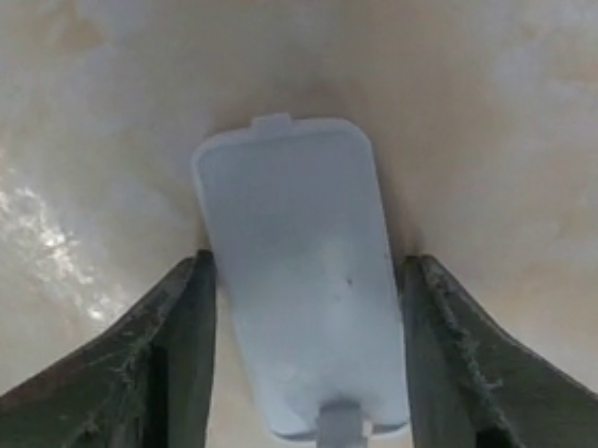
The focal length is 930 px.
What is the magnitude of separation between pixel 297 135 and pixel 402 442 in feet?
0.211

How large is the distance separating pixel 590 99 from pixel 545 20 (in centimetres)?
1.4

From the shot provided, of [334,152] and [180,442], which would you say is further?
[334,152]

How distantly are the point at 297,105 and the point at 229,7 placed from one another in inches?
0.71

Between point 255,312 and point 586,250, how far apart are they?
0.055 m

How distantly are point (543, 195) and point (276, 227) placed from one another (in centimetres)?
4.2

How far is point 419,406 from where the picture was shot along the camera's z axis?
125mm

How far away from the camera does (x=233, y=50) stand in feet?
0.441

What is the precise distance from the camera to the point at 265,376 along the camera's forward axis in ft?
0.528

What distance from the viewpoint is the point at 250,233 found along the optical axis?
0.147 m

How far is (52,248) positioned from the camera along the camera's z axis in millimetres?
154

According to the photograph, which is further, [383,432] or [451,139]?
[383,432]

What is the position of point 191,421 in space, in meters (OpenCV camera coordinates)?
(-0.013, 0.024, 0.118)

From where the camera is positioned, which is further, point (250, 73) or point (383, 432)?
point (383, 432)

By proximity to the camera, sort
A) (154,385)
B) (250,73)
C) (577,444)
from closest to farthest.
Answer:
(577,444) < (154,385) < (250,73)

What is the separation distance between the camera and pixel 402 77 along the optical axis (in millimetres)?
135

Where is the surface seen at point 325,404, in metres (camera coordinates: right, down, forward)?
(0.005, 0.031, 0.163)

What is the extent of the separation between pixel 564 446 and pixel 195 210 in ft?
0.272

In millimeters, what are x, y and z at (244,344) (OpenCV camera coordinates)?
(-9, 20, 158)

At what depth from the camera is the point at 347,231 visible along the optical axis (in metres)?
0.146

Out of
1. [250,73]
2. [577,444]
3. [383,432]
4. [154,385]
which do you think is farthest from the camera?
[383,432]

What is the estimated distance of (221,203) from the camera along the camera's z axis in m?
0.145

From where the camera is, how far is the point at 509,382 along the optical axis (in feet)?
0.308
